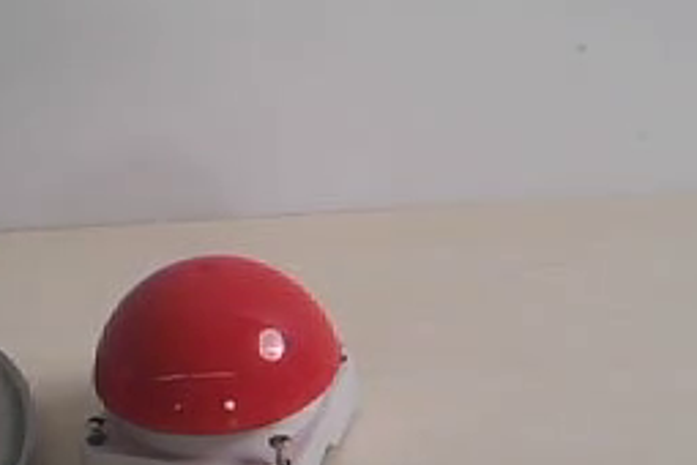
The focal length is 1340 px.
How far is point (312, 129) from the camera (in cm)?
68.8
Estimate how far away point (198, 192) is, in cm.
71.2
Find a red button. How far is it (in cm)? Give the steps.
Position in the image: (220, 343)
Endpoints: (99, 344), (337, 344)
Size in the image = 337 - 99 = 238 px
Actual size: about 8.6 cm
Depth = focal length * actual size / size in the image = 1340 * 8.6 / 238 = 48.4 cm
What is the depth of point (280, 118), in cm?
68.7
